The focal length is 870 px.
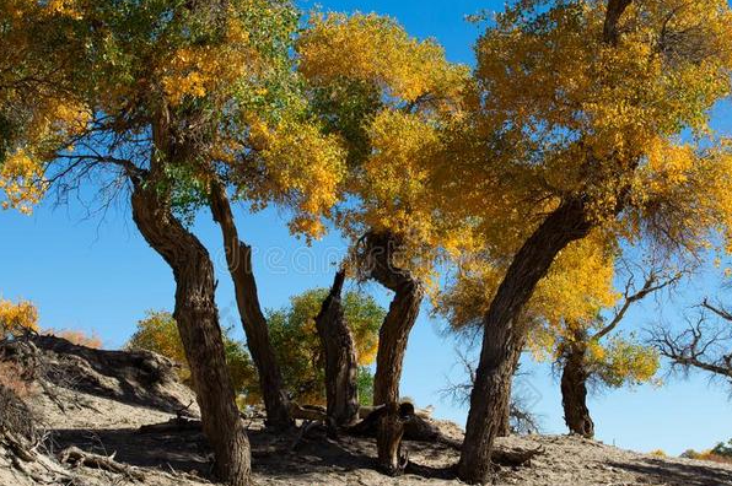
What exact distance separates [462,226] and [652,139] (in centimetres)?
721

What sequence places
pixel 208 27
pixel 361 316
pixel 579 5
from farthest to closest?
pixel 361 316 > pixel 579 5 > pixel 208 27

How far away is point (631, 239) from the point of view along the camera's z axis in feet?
55.6

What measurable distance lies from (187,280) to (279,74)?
385 centimetres

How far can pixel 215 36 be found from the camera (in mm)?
13555

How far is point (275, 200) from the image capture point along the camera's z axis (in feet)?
56.5

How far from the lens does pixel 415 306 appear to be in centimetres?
2014

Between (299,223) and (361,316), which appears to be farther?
(361,316)

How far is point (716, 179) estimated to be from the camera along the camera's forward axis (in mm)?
15480

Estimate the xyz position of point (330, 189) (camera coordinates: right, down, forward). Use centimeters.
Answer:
(-69, -105, 1717)

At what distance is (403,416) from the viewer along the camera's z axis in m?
16.8

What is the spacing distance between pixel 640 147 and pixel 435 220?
23.4 feet

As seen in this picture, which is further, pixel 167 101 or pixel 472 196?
pixel 472 196

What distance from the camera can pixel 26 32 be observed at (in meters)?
13.9

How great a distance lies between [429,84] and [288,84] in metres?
8.45

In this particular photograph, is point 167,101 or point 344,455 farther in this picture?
point 344,455

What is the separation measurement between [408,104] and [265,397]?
9181 millimetres

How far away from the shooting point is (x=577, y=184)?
583 inches

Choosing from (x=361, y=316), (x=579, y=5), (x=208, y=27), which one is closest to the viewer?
(x=208, y=27)

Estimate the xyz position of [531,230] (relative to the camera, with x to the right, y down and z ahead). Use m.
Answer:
(3.43, -0.27, 18.16)

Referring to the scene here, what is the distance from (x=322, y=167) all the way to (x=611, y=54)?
5530 mm

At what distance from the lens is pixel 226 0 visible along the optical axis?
13.7 metres

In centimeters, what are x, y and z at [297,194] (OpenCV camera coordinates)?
(-135, -96, 1733)
